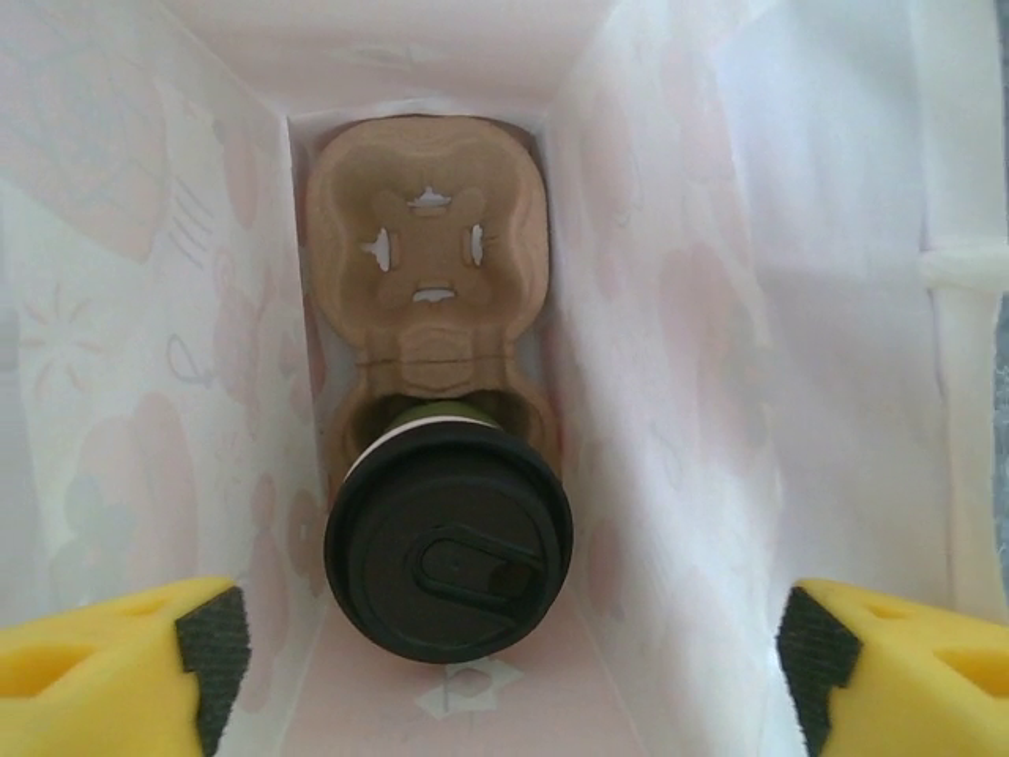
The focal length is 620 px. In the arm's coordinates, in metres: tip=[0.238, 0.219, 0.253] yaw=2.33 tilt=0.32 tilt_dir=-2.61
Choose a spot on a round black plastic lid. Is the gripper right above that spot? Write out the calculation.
Round black plastic lid: at (450, 544)
Spot straight below the gripper: (486, 431)
Offset right in the image ~ -0.013 m
Offset up in the image ~ -0.035 m
Image right, in the arm's axes = (cos(yaw), sin(yaw)) = (cos(2.33), sin(2.33)) = (-0.688, 0.725)
Image up, in the arm's axes = (-sin(yaw), cos(yaw)) = (-0.725, -0.688)
Move = offset right * image right + offset up * image up = -0.013 * (-0.688, 0.725) + (-0.035) * (-0.725, -0.688) = (0.034, 0.015) m
Target = tip + move = (0.238, 0.219) + (0.034, 0.015) = (0.272, 0.234) m
Length of the move = sqrt(0.034**2 + 0.015**2) = 0.037 m
Lined up (within 0.02 m)? 0.037 >= 0.02, so no
